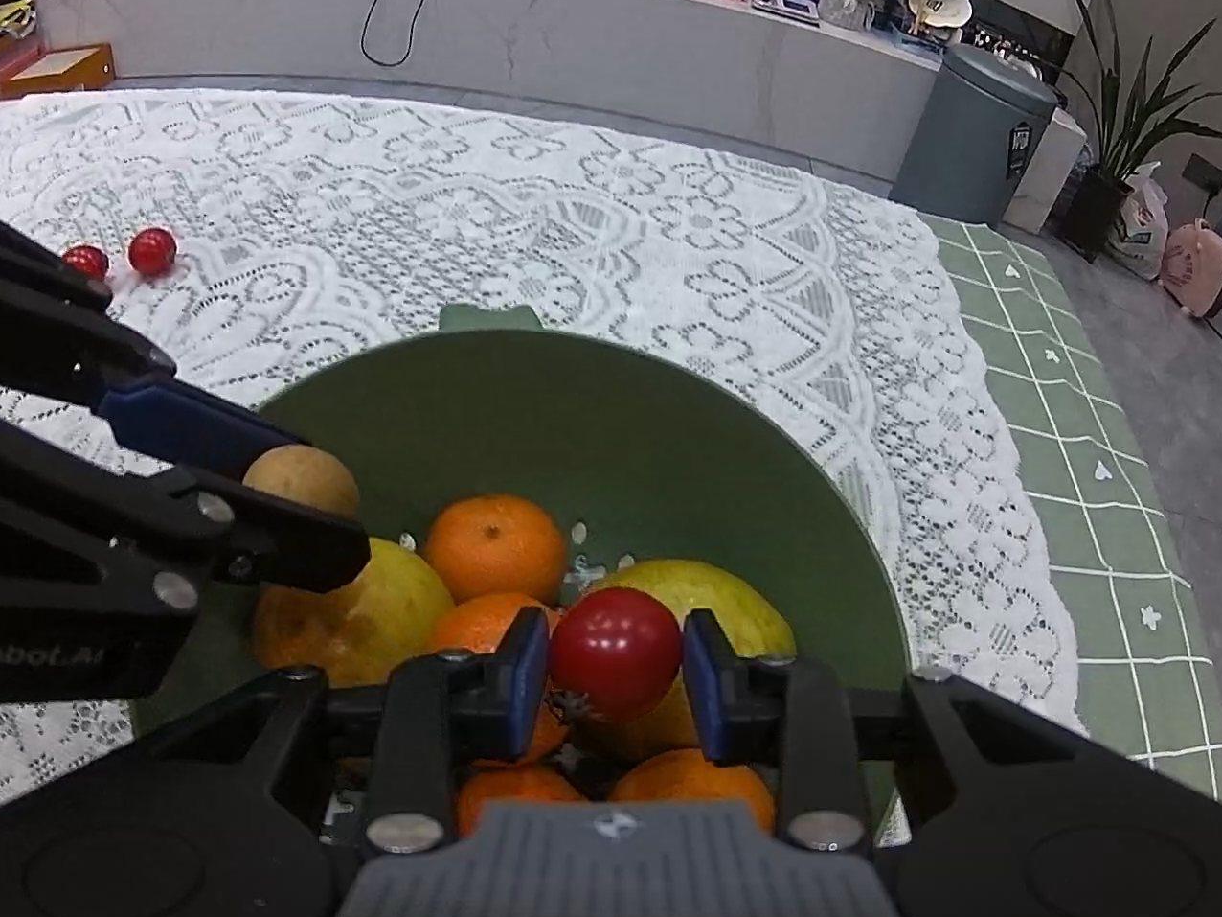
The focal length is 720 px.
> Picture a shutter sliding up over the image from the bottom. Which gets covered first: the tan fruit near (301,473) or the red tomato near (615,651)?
the red tomato
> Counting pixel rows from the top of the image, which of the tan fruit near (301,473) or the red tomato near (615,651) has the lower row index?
the tan fruit
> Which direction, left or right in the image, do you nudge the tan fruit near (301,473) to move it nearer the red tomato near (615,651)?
right
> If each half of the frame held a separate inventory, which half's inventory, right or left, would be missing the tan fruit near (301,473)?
right
